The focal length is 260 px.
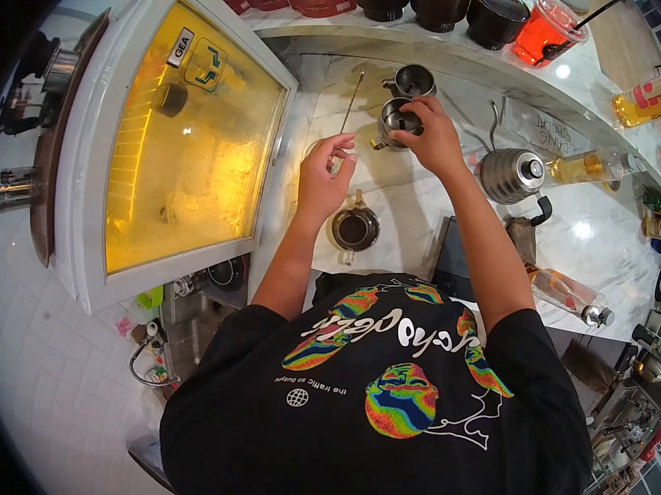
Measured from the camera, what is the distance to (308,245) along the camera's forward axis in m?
0.397

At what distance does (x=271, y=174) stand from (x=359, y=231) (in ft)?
0.834

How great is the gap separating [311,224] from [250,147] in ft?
0.783

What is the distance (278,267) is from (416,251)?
1.069ft

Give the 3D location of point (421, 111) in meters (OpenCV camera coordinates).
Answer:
(0.138, -0.217, 0.340)

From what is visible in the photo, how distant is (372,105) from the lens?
534mm

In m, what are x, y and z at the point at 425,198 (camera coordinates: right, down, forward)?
(0.216, -0.114, 0.547)

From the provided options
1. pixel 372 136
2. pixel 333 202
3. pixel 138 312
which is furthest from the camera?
pixel 138 312

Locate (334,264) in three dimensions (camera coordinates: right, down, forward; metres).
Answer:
(0.010, 0.041, 0.613)

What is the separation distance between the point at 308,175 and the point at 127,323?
0.882m

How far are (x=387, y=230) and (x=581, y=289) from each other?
497 millimetres

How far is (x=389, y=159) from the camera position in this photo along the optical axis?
1.791 ft

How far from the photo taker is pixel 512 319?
270 mm

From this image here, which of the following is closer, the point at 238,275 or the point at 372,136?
the point at 372,136

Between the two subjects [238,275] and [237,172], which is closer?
[237,172]

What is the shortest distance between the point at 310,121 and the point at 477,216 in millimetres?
453

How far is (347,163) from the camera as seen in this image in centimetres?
37.2

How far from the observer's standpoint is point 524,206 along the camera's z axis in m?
0.484

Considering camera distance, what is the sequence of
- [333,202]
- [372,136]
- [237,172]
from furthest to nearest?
[372,136], [237,172], [333,202]

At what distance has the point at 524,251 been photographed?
1.498 feet

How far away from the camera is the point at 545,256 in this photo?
0.479 meters

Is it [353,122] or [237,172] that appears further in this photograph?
[353,122]

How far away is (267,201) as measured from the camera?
61.2 cm
